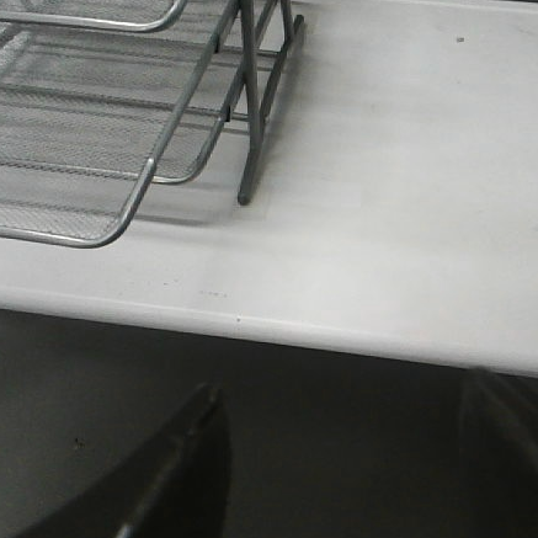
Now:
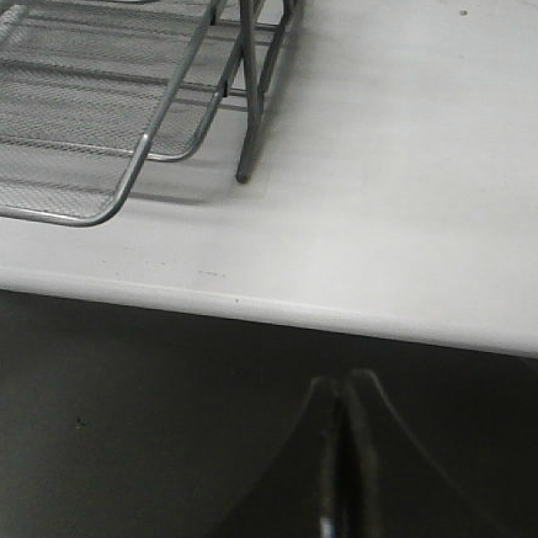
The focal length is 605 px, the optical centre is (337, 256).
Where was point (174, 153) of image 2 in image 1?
[177, 176]
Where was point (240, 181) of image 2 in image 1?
[242, 203]
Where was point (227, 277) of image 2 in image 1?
[228, 297]
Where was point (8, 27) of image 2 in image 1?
[15, 54]
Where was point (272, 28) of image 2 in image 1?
[274, 55]
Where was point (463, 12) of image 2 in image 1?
[460, 39]
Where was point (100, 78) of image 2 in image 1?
[105, 103]
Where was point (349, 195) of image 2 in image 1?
[348, 216]
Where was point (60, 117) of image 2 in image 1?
[66, 141]
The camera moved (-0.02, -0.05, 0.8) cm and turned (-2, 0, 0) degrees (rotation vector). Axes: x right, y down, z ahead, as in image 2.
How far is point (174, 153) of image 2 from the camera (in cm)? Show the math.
Match in image 1: (177, 176)
Lens distortion: small
Corrected for the turn = (177, 176) rotated by (2, 0, 0) degrees = (176, 154)
Parallax in x = 176 - 174 = 2 px, too small to triangulate
Estimated depth ≈ 44.7 cm
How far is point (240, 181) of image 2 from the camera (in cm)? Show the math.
Match in image 1: (242, 203)
Lens distortion: small
Corrected for the turn = (242, 203) rotated by (2, 0, 0) degrees = (242, 182)
Parallax in x = 242 - 240 = 2 px, too small to triangulate
Estimated depth ≈ 49.5 cm
